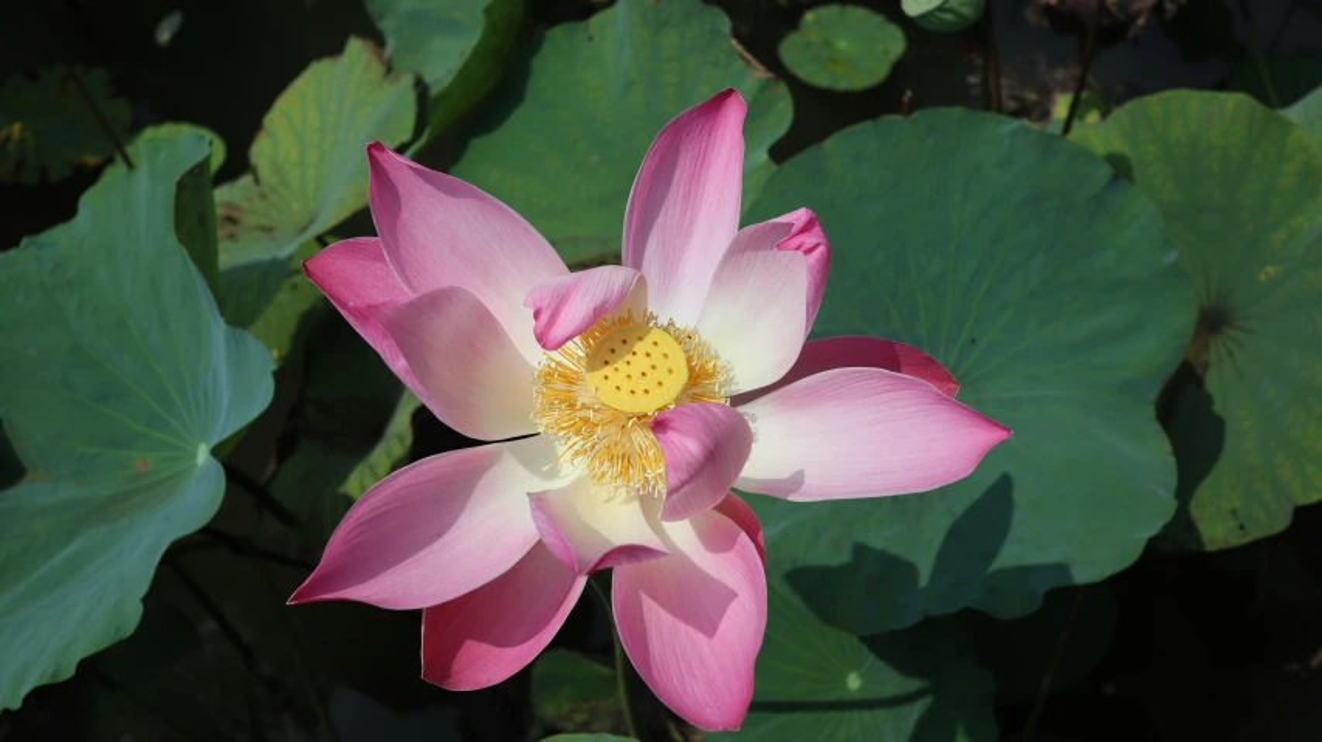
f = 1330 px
Looking at this photo, what's the depth of the large round leaf @ (1015, 355) (centimetres)? Round it. Answer: approx. 48 centimeters
What's the depth to the pink lotus flower (centimetres)? Round it. Answer: approx. 39 centimeters
What's the range from the camera to the yellow seed pod (centimetres)? Round it. Answer: approx. 39 centimeters
